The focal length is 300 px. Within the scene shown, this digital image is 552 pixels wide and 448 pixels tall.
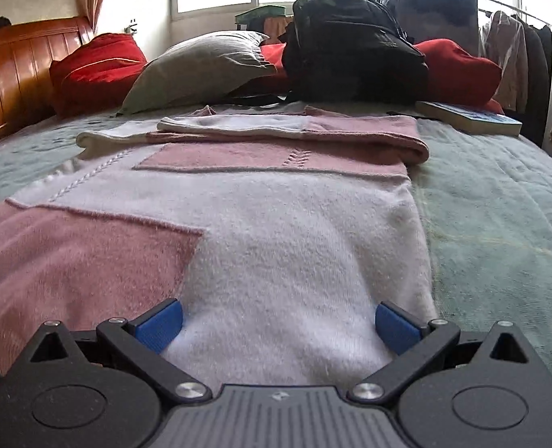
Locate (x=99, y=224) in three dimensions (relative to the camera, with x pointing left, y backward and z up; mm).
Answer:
(137, -204, 1)

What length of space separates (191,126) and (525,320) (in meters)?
0.419

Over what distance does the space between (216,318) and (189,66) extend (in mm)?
772

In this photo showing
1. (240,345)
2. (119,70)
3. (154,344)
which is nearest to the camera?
(154,344)

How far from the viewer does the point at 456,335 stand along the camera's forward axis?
7.7 centimetres

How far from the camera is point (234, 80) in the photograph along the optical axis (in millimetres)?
704

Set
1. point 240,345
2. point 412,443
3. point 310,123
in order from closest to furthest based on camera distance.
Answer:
point 412,443
point 240,345
point 310,123

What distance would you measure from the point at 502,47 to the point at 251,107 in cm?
174.2

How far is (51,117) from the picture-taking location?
108.1 centimetres

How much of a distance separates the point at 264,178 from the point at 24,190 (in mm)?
308

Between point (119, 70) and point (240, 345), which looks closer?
point (240, 345)

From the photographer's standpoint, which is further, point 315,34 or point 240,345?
point 315,34

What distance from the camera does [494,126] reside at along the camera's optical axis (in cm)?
51.9

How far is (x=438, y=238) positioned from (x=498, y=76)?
2.864 feet

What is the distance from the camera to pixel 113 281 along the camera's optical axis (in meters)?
0.156

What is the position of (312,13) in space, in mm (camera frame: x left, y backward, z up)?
(-89, -615, 531)

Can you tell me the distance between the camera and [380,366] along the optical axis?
0.111 meters

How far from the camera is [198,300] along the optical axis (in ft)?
0.482

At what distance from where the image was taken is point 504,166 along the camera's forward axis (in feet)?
1.092

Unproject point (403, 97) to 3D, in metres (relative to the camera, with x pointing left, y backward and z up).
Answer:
(-0.310, -0.643, 0.312)

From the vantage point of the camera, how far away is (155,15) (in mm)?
1981

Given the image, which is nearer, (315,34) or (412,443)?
(412,443)

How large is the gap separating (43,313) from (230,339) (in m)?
0.121
